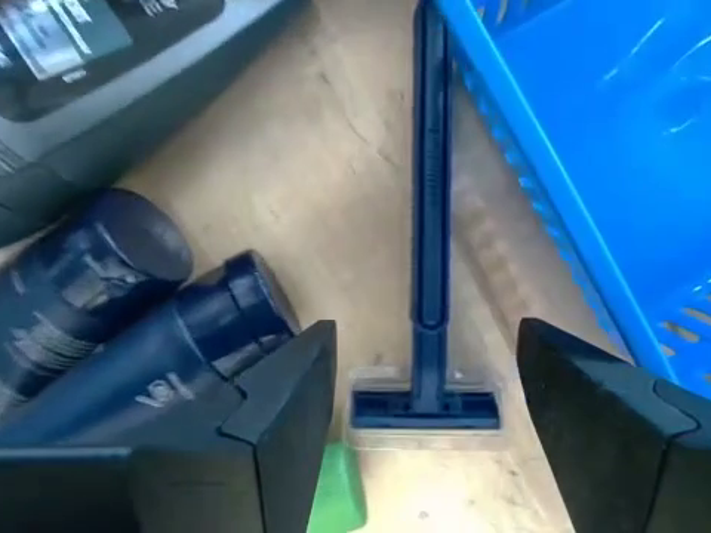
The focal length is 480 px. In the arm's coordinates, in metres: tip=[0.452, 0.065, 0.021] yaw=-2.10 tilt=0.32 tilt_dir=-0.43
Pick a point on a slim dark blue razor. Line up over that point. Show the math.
Slim dark blue razor: pixel (428, 282)
Spot straight below the gripper: (438, 340)
Gap right in the image ≈ -0.003 m
Gap up in the image ≈ 0.015 m
Image right, in the arm's axes = (cos(yaw), sin(yaw)) = (cos(-2.10), sin(-2.10)) = (-0.505, -0.863)
Image up, in the arm's axes = (-sin(yaw), cos(yaw)) = (0.863, -0.505)
Move = gap right × image right + gap up × image up = -0.003 × (-0.505, -0.863) + 0.015 × (0.863, -0.505) = (0.014, -0.005) m
Goal = tip + move = (0.452, 0.065) + (0.014, -0.005) = (0.466, 0.060) m
Distance to move = √(0.014² + (-0.005)²) = 0.015 m
Lined up before moving (within 0.02 m)? 0.015 < 0.02, so yes
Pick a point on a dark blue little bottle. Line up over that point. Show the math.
Dark blue little bottle: pixel (142, 333)
Spot straight below the gripper: (438, 340)
Gap right in the image ≈ -0.069 m
Gap up in the image ≈ 0.003 m
Image right, in the arm's axes = (cos(yaw), sin(yaw)) = (cos(-2.10), sin(-2.10)) = (-0.505, -0.863)
Image up, in the arm's axes = (-sin(yaw), cos(yaw)) = (0.863, -0.505)
Move = gap right × image right + gap up × image up = -0.069 × (-0.505, -0.863) + 0.003 × (0.863, -0.505) = (0.037, 0.058) m
Goal = tip + move = (0.452, 0.065) + (0.037, 0.058) = (0.489, 0.123) m
Distance to move = √(0.037² + 0.058²) = 0.069 m
Lined up before moving (within 0.02 m)? 0.069 ≥ 0.02, so no
